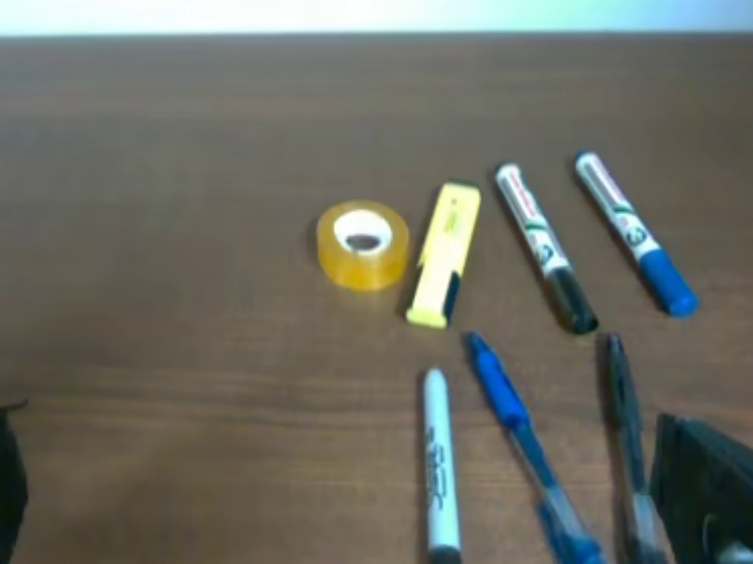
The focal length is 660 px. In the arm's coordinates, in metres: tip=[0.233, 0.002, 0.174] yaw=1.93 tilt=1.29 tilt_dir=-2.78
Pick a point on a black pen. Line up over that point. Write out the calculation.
Black pen: at (625, 421)
Spot straight below the gripper: below the image
Gap right in the image ≈ 0.125 m
Gap up in the image ≈ 0.114 m
Image right, in the arm's axes = (cos(yaw), sin(yaw)) = (cos(1.93), sin(1.93)) = (-0.352, 0.936)
Image up, in the arm's axes = (-sin(yaw), cos(yaw)) = (-0.936, -0.352)
Move = gap right * image right + gap up * image up = 0.125 * (-0.352, 0.936) + 0.114 * (-0.936, -0.352) = (-0.151, 0.077) m
Goal = tip + move = (0.233, 0.002) + (-0.151, 0.077) = (0.082, 0.079) m
Length of the move = sqrt((-0.151)^2 + 0.077^2) = 0.169 m
Lined up to begin with (within 0.02 m)? 0.169 >= 0.02, so no
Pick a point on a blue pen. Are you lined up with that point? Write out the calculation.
Blue pen: at (576, 546)
Spot straight below the gripper: below the image
Gap right in the image ≈ 0.088 m
Gap up in the image ≈ 0.059 m
Image right, in the arm's axes = (cos(yaw), sin(yaw)) = (cos(1.93), sin(1.93)) = (-0.352, 0.936)
Image up, in the arm's axes = (-sin(yaw), cos(yaw)) = (-0.936, -0.352)
Move = gap right * image right + gap up * image up = 0.088 * (-0.352, 0.936) + 0.059 * (-0.936, -0.352) = (-0.086, 0.062) m
Goal = tip + move = (0.233, 0.002) + (-0.086, 0.062) = (0.147, 0.064) m
Length of the move = sqrt((-0.086)^2 + 0.062^2) = 0.106 m
Lined up (within 0.02 m)? 0.106 >= 0.02, so no
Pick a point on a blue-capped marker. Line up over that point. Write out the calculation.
Blue-capped marker: at (675, 295)
Spot straight below the gripper: below the image
Gap right in the image ≈ 0.174 m
Gap up in the image ≈ 0.189 m
Image right, in the arm's axes = (cos(yaw), sin(yaw)) = (cos(1.93), sin(1.93)) = (-0.352, 0.936)
Image up, in the arm's axes = (-sin(yaw), cos(yaw)) = (-0.936, -0.352)
Move = gap right * image right + gap up * image up = 0.174 * (-0.352, 0.936) + 0.189 * (-0.936, -0.352) = (-0.238, 0.096) m
Goal = tip + move = (0.233, 0.002) + (-0.238, 0.096) = (-0.005, 0.098) m
Length of the move = sqrt((-0.238)^2 + 0.096^2) = 0.257 m
Lined up to begin with (within 0.02 m)? 0.257 >= 0.02, so no
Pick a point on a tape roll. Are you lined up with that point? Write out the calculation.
Tape roll: at (361, 234)
Spot straight below the gripper: below the image
Gap right in the image ≈ 0.006 m
Gap up in the image ≈ 0.236 m
Image right, in the arm's axes = (cos(yaw), sin(yaw)) = (cos(1.93), sin(1.93)) = (-0.352, 0.936)
Image up, in the arm's axes = (-sin(yaw), cos(yaw)) = (-0.936, -0.352)
Move = gap right * image right + gap up * image up = 0.006 * (-0.352, 0.936) + 0.236 * (-0.936, -0.352) = (-0.223, -0.077) m
Goal = tip + move = (0.233, 0.002) + (-0.223, -0.077) = (0.010, -0.075) m
Length of the move = sqrt((-0.223)^2 + (-0.077)^2) = 0.236 m
Lined up (within 0.02 m)? 0.236 >= 0.02, so no
